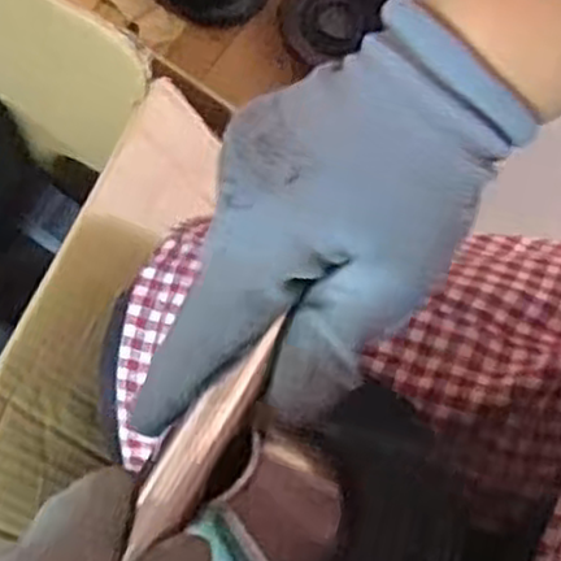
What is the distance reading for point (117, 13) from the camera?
978 mm

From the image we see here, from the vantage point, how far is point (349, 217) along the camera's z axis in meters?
0.279

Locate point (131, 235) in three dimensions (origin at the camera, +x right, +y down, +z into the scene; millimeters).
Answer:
(-93, -29, 576)

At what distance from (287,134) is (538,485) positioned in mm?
204

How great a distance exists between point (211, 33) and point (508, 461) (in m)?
0.697

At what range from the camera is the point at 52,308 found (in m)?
0.536

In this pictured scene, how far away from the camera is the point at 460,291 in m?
0.431

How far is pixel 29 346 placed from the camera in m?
0.525

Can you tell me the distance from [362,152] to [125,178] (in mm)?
325

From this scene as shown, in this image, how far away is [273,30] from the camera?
3.143 feet

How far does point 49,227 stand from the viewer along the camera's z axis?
2.567 ft

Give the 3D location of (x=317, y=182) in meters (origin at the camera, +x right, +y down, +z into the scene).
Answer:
(0.011, -0.030, 0.278)

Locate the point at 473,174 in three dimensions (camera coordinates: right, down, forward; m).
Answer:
(0.058, -0.033, 0.285)

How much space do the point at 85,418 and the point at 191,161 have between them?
6.92 inches

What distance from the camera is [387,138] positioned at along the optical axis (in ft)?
0.913

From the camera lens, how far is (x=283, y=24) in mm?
953
